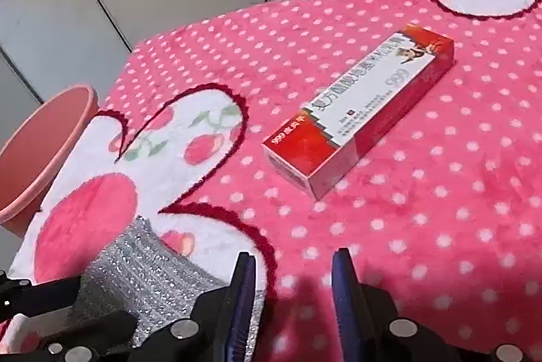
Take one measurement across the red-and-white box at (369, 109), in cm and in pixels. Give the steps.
Actual size ≈ 4.3 cm
Edge pixels: (338, 78), (388, 129)
Size in pixels = sqrt((388 - 338)^2 + (129 - 78)^2) = 71 px
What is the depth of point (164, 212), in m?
0.22
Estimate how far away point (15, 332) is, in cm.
18.7
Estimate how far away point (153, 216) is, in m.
0.22
